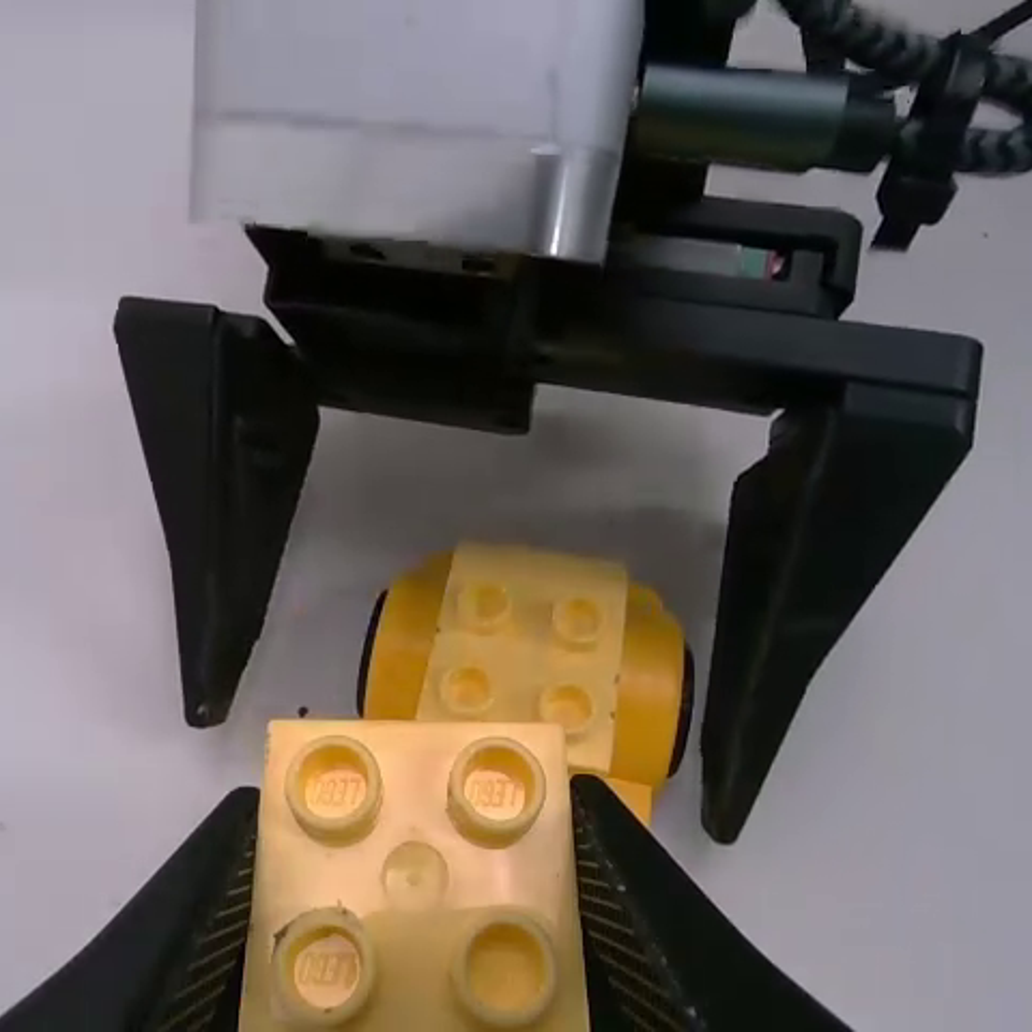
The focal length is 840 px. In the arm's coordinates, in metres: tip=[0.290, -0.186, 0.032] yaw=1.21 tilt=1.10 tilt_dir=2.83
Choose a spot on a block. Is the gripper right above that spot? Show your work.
Block: at (416, 904)
Going straight down, the gripper lands at: (416, 828)
Error right in the picture ≈ 0.001 m
Error up in the picture ≈ -0.010 m
Picture right, in the arm's axes = (cos(yaw), sin(yaw)) = (cos(1.21), sin(1.21)) = (0.353, 0.936)
Picture up, in the arm's axes = (-sin(yaw), cos(yaw)) = (-0.936, 0.353)
Move = error right × picture right + error up × picture up = 0.001 × (0.353, 0.936) + (-0.010) × (-0.936, 0.353) = (0.010, -0.003) m
New position = tip + move = (0.290, -0.186) + (0.010, -0.003) = (0.300, -0.189) m
Distance to move = √(0.010² + (-0.003)²) = 0.010 m
Lined up (within 0.02 m)? 0.010 < 0.02, so yes
